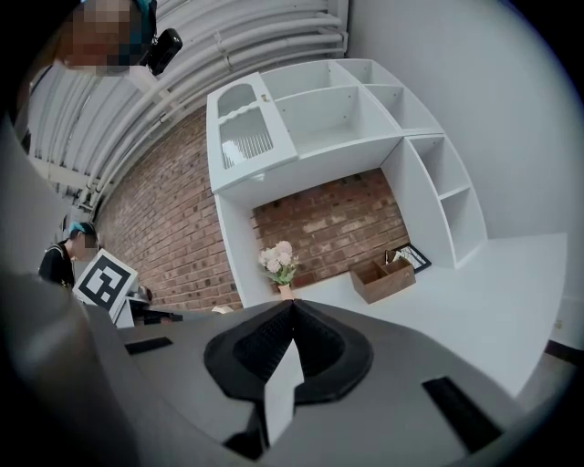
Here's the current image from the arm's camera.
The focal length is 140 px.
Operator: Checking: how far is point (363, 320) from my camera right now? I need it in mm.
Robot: I'd say 67 millimeters.
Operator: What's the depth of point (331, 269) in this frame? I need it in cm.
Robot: Roughly 64.7 centimeters.
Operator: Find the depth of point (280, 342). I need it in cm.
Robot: Close to 8.6 centimeters.
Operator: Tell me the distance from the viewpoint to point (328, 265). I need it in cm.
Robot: 65.1 centimeters.
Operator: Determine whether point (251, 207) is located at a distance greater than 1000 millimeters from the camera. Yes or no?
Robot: no
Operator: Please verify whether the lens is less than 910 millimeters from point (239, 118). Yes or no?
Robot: yes
